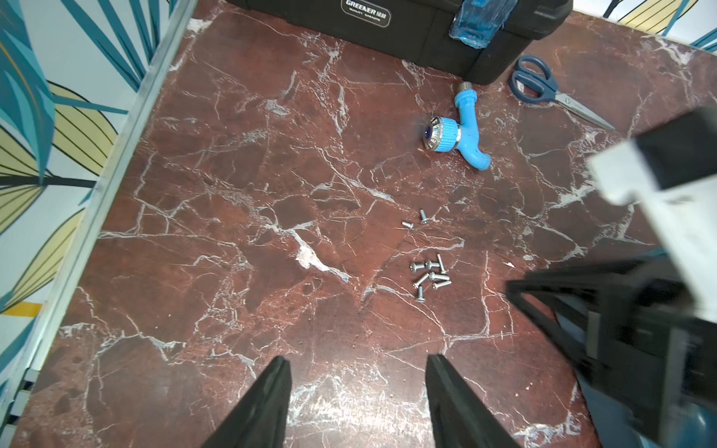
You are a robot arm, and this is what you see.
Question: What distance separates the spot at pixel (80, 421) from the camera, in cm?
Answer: Maybe 23.8 cm.

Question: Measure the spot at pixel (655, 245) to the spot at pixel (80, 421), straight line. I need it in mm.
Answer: 692 mm

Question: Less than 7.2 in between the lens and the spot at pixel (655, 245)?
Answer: no

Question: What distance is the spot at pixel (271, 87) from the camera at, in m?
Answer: 0.324 m, roughly.

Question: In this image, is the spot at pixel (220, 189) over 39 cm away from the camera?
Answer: no

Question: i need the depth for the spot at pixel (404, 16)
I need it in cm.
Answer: 28.9 cm from the camera.

